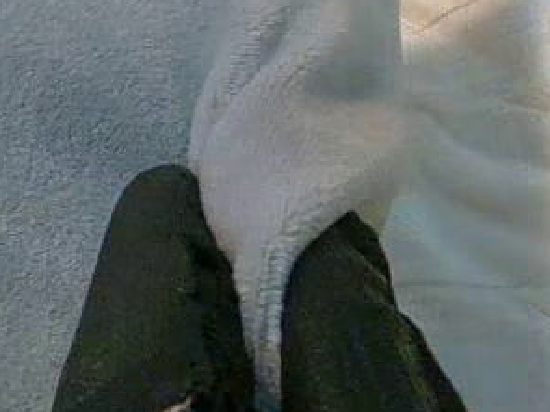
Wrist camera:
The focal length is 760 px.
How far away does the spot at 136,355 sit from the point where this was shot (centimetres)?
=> Roughly 6.3 cm from the viewpoint.
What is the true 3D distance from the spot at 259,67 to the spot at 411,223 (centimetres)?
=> ~20.8 cm
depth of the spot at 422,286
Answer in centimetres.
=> Maybe 27.4 cm.
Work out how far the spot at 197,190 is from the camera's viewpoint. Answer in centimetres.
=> 8.3 cm from the camera.
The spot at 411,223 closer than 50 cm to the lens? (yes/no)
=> yes
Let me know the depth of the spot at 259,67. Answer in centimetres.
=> The depth is 9.8 cm.
